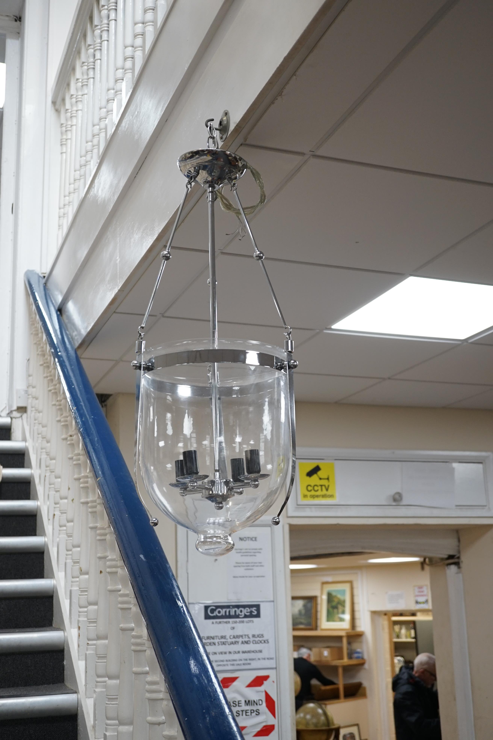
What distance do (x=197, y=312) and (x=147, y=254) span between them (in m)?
0.59

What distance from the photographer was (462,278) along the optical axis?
8.09 feet

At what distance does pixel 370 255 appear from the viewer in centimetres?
225

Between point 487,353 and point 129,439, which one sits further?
point 129,439

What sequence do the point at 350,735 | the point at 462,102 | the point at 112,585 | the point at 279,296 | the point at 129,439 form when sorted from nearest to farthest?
the point at 462,102 < the point at 112,585 < the point at 279,296 < the point at 129,439 < the point at 350,735

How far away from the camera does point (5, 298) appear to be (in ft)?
13.9

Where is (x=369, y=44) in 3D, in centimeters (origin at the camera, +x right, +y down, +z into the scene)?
(23, -61, 136)

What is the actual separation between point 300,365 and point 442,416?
1375mm

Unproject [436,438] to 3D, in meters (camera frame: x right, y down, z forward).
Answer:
(1.14, 0.41, 4.35)

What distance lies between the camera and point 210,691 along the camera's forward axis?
134cm

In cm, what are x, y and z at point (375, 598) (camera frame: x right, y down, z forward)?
(157, 279, 885)

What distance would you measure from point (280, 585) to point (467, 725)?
1.48m

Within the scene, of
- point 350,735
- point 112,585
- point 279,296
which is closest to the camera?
point 112,585

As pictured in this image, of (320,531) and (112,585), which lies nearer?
(112,585)

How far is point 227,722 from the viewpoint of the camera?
1.29 meters

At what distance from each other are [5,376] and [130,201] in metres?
1.97

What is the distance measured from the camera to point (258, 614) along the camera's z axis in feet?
12.4

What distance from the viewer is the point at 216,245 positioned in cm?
217

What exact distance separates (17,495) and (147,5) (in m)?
2.00

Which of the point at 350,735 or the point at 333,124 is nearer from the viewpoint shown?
the point at 333,124

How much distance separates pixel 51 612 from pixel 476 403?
8.88ft

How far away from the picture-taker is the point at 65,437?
2600 mm

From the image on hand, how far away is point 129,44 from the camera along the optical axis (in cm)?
259
